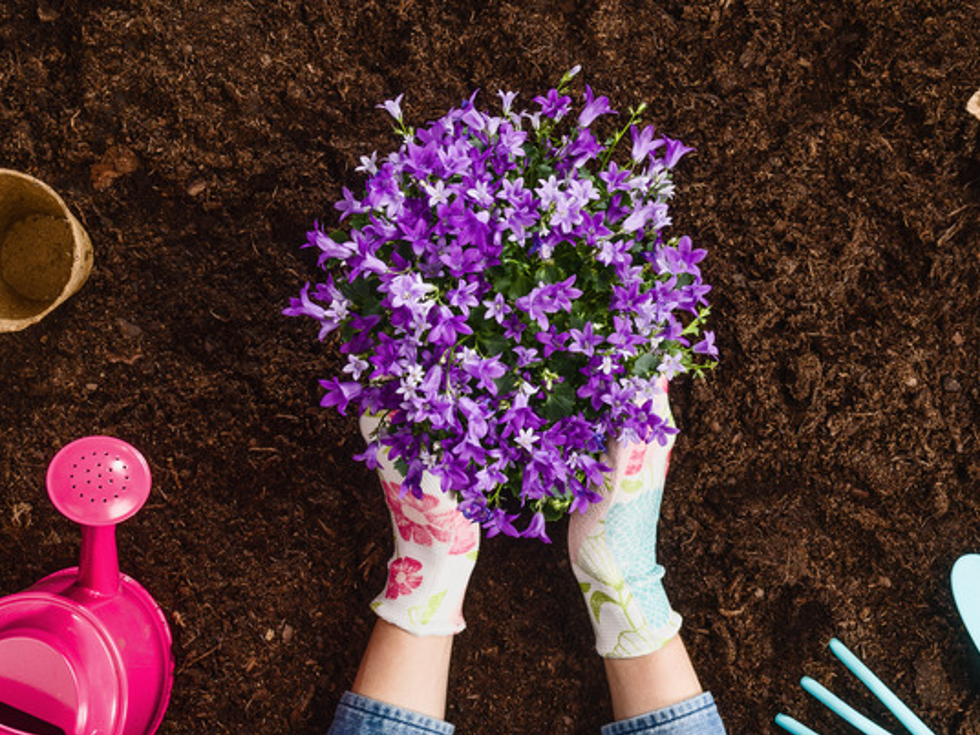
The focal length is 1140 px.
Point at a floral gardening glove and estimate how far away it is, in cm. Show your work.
Position in the image: (626, 551)
Edges: (620, 657), (660, 394)
Size in the image = √((660 − 620)² + (657 − 394)²) = 266 px
Actual size ≈ 19.3 cm
Distance from the camera = focal length × actual size ÷ size in the image = 1140 × 19.3 ÷ 266 = 82.7 cm
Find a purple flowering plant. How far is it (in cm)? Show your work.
Position in the image: (511, 300)
Edges: (467, 516), (573, 70)
Size in the image = √((573 − 467)² + (516 − 70)²) = 458 px
Actual size ≈ 25.5 cm
Distance from the camera = focal length × actual size ÷ size in the image = 1140 × 25.5 ÷ 458 = 63.5 cm
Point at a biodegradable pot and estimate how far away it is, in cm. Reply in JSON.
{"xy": [0, 249], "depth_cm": 85.5}
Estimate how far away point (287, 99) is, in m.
0.86
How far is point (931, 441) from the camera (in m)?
0.87
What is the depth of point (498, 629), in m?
0.88
